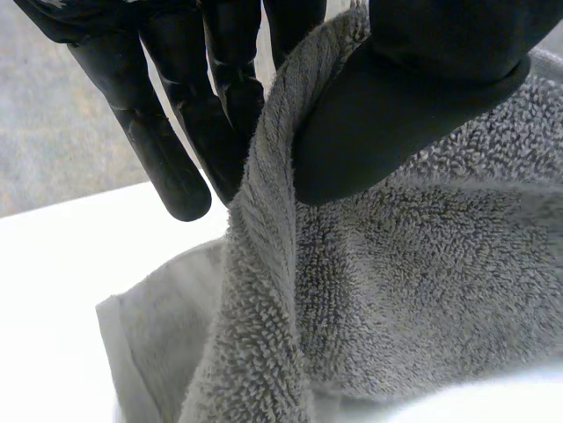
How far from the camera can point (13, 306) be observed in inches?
13.25

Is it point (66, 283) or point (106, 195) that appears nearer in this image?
point (66, 283)

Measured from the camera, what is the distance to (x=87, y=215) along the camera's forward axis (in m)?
0.520

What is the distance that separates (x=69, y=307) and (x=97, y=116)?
1.166 ft

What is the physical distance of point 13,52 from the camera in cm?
49.4

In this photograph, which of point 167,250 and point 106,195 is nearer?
point 167,250

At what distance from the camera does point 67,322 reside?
30.6 centimetres

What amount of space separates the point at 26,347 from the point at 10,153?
391 mm

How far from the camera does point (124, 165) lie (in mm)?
602

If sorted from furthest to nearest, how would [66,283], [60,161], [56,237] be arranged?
[60,161] > [56,237] > [66,283]

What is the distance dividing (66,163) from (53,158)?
0.020 m

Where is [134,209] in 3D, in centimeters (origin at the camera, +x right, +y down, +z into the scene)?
(-22.4, -0.8, 52.0)

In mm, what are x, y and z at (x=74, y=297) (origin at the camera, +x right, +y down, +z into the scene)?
(-205, 82, 337)

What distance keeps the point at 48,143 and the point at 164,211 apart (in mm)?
240

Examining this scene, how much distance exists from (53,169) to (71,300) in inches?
12.94

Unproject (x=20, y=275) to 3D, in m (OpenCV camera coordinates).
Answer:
(-0.298, 0.069, 0.389)

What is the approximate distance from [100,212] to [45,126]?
0.552ft

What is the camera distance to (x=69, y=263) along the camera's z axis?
39.9cm

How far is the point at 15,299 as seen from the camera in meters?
0.347

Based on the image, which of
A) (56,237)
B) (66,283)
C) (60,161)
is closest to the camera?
(66,283)

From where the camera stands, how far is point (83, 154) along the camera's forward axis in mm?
573

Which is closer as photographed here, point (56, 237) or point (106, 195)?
point (56, 237)

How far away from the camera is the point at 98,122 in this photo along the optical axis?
56.4 centimetres
